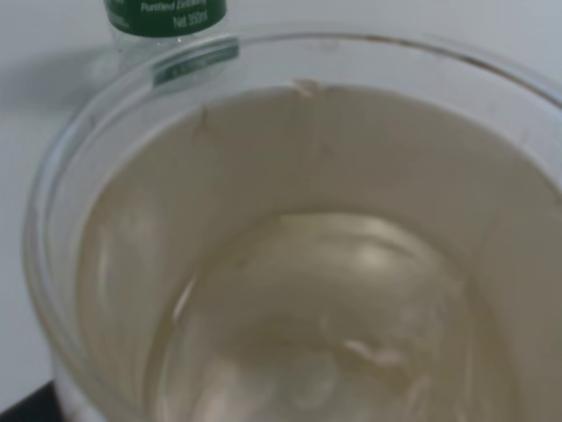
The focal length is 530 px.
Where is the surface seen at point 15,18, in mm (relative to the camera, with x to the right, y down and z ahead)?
(-132, -94, 269)

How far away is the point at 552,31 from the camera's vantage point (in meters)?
0.292

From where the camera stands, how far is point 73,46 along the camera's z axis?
249 mm

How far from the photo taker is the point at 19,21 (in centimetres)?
26.7

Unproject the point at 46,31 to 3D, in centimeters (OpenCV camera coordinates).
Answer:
(-11.2, -8.5, 26.0)

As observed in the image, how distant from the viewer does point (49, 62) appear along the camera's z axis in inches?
9.37

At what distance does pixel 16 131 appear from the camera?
20.3cm

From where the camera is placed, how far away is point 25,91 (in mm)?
221

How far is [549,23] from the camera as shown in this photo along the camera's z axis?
298mm

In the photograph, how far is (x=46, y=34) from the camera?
0.258 metres

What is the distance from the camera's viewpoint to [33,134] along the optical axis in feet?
0.662

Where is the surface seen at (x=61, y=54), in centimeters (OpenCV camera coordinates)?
(-9.9, -7.0, 24.4)
